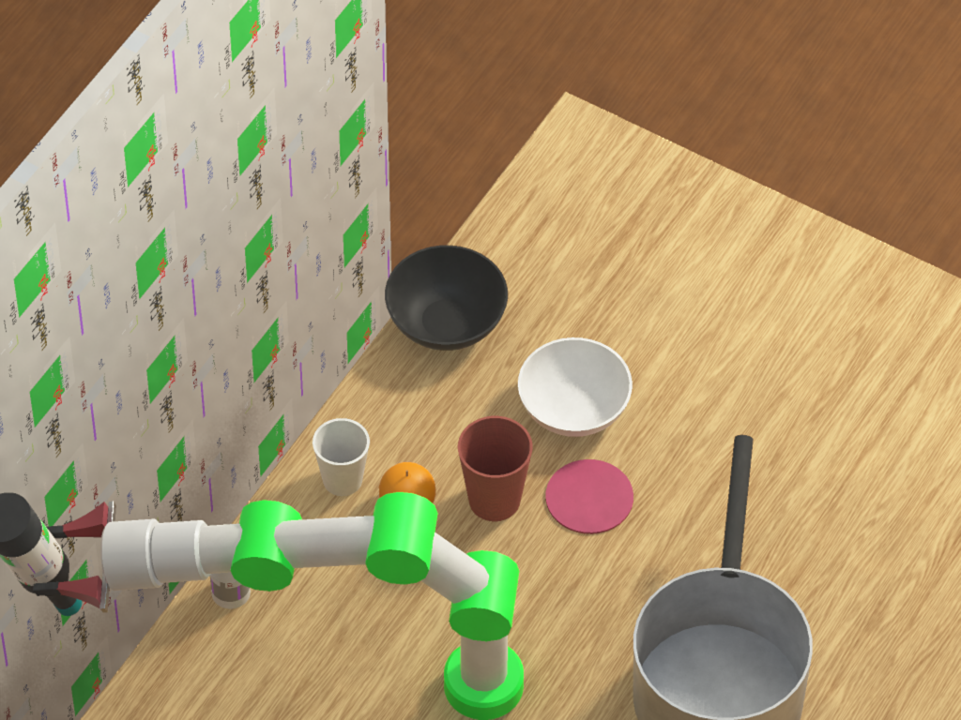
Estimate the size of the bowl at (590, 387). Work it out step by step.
Actual size ≈ 13.3 cm
Edges: (518, 387), (631, 387)
Apparent size = 631 - 518 = 113 px
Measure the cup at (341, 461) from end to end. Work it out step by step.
Actual size ≈ 9.1 cm
Edges: (341, 418), (341, 495)
Apparent size = 495 - 418 = 77 px
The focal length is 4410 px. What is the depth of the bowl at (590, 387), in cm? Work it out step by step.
Depth = focal length * actual size / apparent size = 4410 * 13.3 / 113 = 519.1 cm
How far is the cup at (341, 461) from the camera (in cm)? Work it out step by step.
Depth = focal length * actual size / apparent size = 4410 * 9.1 / 77 = 521.2 cm
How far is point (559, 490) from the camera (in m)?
5.168
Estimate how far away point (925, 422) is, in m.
5.231
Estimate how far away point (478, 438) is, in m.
5.116
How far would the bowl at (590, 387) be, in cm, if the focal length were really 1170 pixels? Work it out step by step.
Depth = focal length * actual size / apparent size = 1170 * 13.3 / 113 = 137.7 cm
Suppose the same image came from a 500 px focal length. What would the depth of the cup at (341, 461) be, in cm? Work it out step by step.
Depth = focal length * actual size / apparent size = 500 * 9.1 / 77 = 59.1 cm
